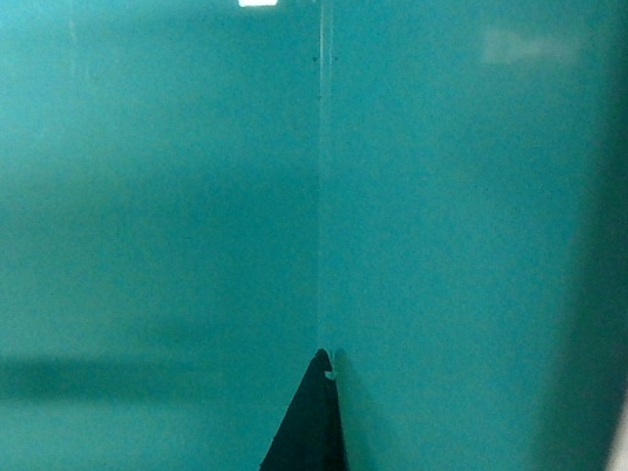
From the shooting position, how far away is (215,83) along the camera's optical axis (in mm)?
118

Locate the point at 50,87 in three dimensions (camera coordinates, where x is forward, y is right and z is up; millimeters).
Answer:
(117, -57, 32)

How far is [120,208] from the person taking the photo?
0.429 feet

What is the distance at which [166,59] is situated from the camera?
11.6 cm

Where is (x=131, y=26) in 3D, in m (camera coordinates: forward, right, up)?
(0.114, -0.038, 0.044)

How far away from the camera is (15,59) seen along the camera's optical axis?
0.377ft

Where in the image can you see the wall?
[455,254]

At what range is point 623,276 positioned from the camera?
2.56 inches

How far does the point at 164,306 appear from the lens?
0.450ft

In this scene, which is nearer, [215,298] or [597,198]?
[597,198]

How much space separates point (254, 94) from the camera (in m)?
0.119

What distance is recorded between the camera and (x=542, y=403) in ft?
0.164

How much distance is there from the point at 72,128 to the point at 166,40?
0.031 meters

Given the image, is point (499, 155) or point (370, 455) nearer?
point (499, 155)

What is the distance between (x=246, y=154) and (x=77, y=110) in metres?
0.039

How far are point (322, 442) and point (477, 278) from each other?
0.035 meters

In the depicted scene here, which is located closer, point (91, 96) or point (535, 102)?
point (535, 102)

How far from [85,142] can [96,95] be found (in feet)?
0.041
